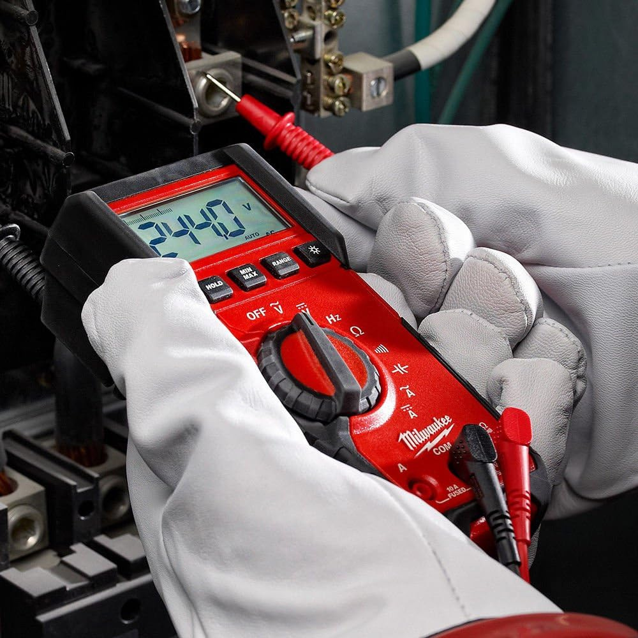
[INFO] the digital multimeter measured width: 10.2cm
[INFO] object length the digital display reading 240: 5.6cm
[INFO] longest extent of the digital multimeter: 20.6cm
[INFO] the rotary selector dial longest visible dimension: 4.5cm
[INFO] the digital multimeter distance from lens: 56.6cm
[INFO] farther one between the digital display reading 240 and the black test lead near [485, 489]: the digital display reading 240
